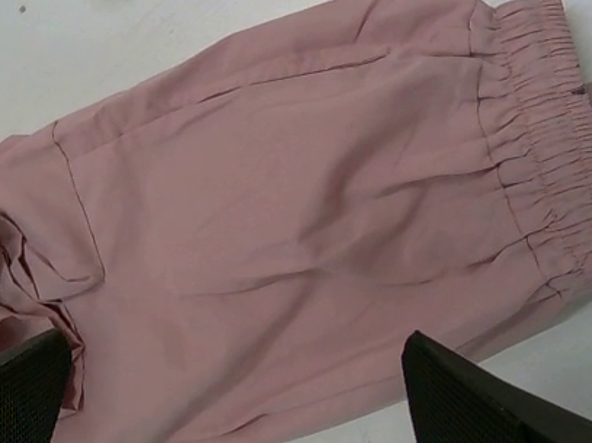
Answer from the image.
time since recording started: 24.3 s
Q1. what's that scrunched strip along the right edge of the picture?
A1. a gathered elastic waistband

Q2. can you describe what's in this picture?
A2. a dusty pink piece of clothing is lying on a pale surface, with some creases across it and a bunched-up part on the left. it has a gathered elastic edge on the right. two dark gripper fingers poke in from the bottom corners.

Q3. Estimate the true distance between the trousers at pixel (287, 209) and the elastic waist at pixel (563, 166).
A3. The distance from the trousers at pixel (287, 209) to the elastic waist at pixel (563, 166) is 14.4 cm.

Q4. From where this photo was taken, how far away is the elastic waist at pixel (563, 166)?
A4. The depth at the elastic waist at pixel (563, 166) is 28.8 cm.

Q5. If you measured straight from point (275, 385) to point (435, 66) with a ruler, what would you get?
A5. A string stretched from point (275, 385) to point (435, 66) would measure 23.2 cm.

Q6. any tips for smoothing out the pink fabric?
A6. pull gently on the edges

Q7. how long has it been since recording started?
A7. it's been 24.3 seconds since recording started.

